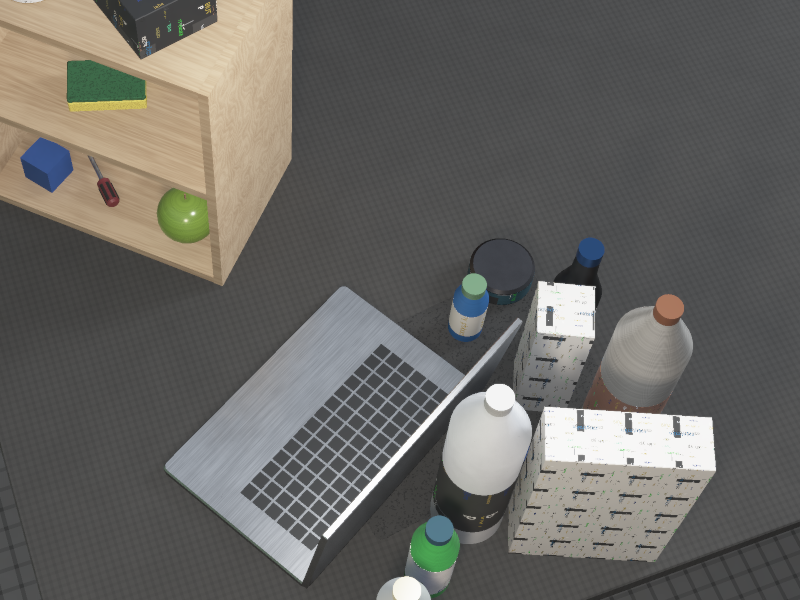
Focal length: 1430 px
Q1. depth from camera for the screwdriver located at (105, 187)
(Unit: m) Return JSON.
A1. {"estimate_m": 1.87}

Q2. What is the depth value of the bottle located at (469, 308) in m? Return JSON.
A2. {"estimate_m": 1.76}

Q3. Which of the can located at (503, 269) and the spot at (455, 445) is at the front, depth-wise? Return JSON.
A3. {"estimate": "spot at (455, 445)"}

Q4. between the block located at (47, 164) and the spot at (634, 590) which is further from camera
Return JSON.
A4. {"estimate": "spot at (634, 590)"}

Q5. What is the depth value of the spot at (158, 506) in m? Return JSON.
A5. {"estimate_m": 1.69}

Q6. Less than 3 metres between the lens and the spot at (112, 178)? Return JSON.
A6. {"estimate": true}

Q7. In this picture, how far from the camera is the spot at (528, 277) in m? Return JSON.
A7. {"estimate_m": 1.84}

